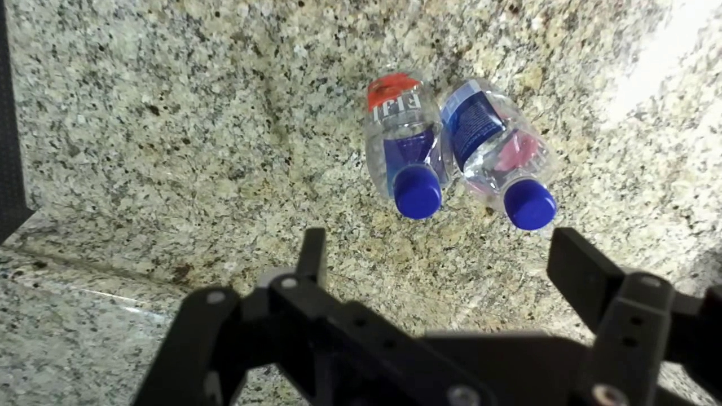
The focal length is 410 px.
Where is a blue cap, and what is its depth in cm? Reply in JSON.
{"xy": [530, 204], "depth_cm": 27.1}
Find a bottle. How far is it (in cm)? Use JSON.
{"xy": [505, 157], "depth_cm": 29.7}
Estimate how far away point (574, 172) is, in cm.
46.2
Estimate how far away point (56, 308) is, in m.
0.411
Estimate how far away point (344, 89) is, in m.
0.406
